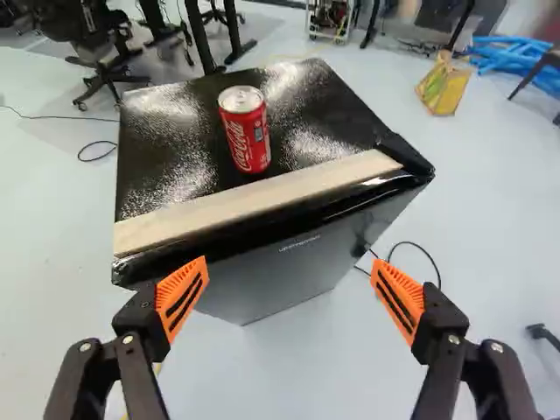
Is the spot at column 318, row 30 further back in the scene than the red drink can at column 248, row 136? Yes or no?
yes
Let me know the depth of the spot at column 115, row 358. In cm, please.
Maybe 10.2 cm.
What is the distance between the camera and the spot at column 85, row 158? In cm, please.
Looks like 141.5 cm.
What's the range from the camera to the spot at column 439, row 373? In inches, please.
Roughly 3.5 in from the viewpoint.
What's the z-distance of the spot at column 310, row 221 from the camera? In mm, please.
313 mm or so.
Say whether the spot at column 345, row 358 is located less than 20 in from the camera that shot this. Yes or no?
no
